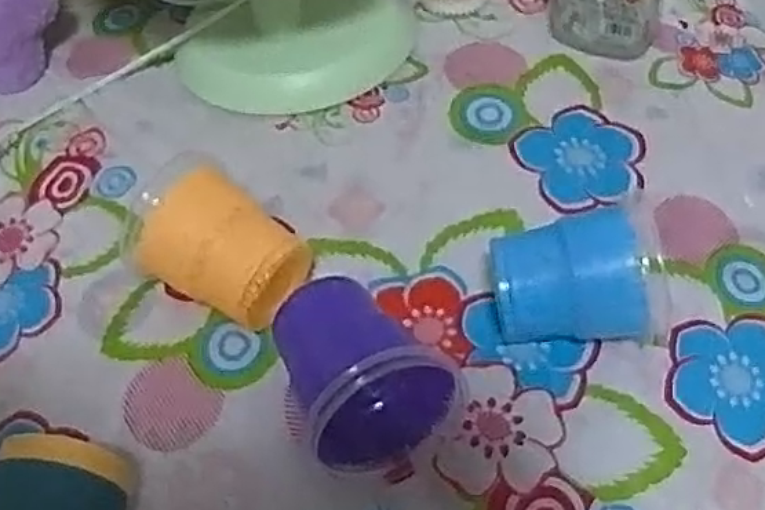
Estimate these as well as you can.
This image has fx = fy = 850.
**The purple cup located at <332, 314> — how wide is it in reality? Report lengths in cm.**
6

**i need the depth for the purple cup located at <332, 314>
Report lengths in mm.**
383

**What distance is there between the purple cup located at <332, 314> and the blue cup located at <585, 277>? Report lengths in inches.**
5

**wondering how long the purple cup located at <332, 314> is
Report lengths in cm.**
9

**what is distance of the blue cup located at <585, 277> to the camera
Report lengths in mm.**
383

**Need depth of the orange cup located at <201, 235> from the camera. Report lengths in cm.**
42

